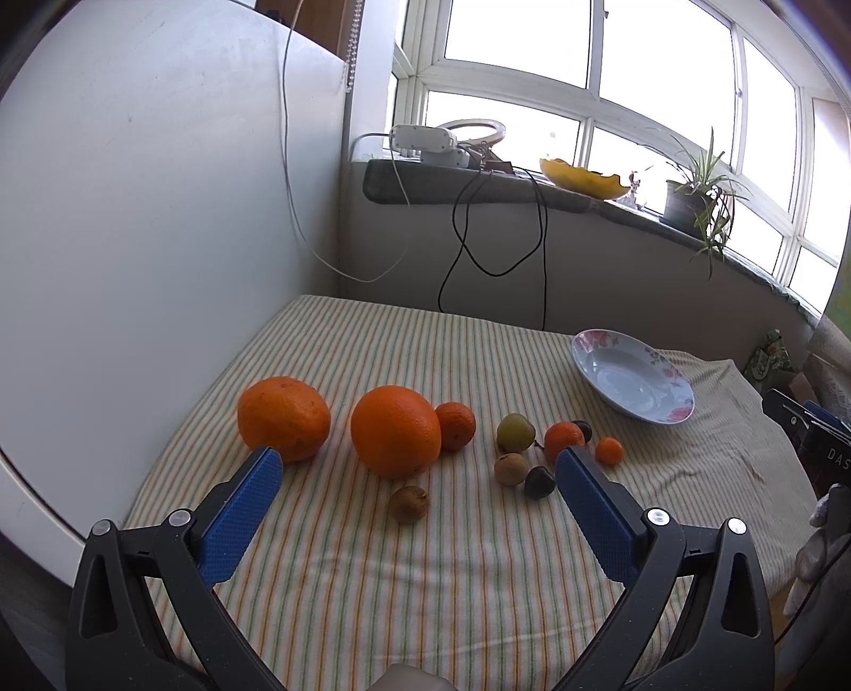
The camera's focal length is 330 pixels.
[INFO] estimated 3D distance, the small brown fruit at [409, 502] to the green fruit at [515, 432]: 107mm
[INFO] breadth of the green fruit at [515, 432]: 32mm
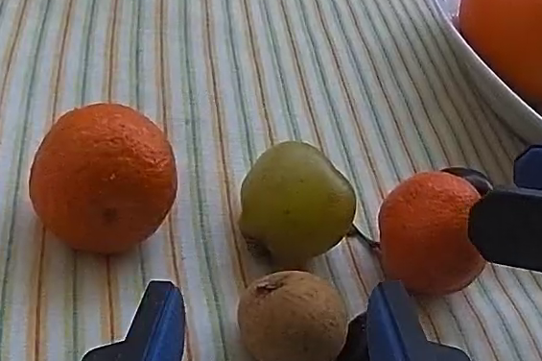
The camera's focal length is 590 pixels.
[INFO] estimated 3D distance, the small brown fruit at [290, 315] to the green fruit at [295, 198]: 36mm
